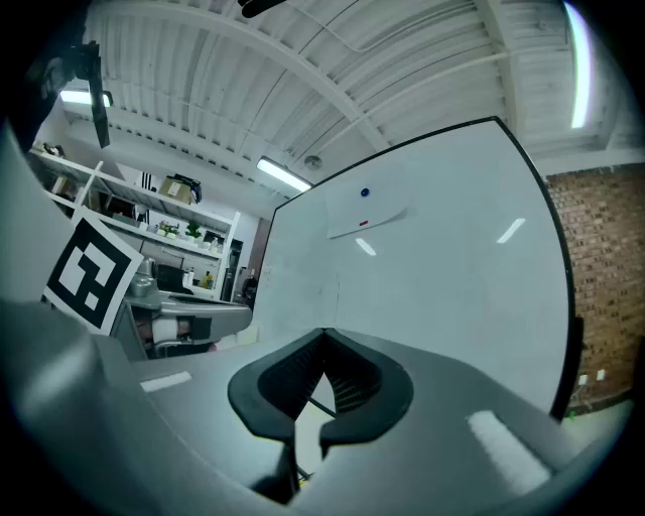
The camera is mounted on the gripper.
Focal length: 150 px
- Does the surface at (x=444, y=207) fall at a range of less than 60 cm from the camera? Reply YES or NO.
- YES
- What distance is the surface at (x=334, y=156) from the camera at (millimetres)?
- Approximately 1775 mm
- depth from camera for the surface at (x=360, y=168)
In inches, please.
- Approximately 21.0 in
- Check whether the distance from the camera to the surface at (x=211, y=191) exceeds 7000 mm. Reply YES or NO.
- NO
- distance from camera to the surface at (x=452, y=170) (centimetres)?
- Approximately 30.0 cm
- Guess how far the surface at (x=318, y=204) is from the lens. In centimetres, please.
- Approximately 64.7 cm
